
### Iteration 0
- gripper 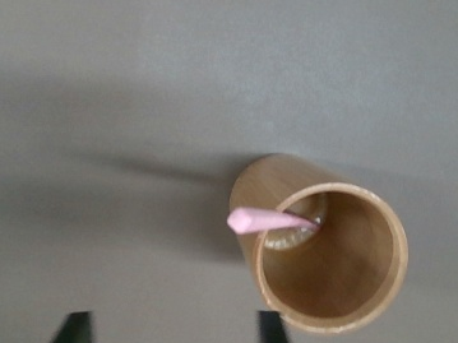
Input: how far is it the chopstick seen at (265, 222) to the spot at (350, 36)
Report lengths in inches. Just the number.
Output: 6.9
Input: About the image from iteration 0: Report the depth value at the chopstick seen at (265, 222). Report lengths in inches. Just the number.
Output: 10.0

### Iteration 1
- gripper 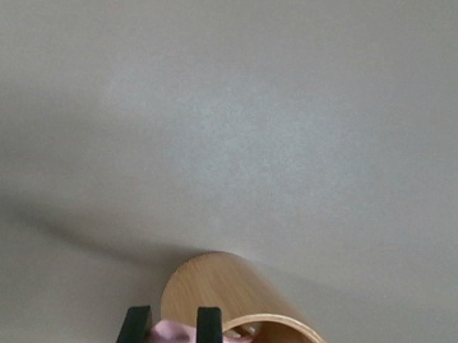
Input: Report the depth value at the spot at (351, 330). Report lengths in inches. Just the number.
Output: 14.6
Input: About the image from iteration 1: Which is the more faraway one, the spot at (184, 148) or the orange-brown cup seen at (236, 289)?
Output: spot at (184, 148)
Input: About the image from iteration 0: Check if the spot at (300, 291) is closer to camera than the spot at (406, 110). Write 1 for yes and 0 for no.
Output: 1
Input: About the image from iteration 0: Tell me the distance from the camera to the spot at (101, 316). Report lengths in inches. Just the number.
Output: 14.9
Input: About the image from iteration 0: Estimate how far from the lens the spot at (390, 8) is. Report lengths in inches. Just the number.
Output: 14.0
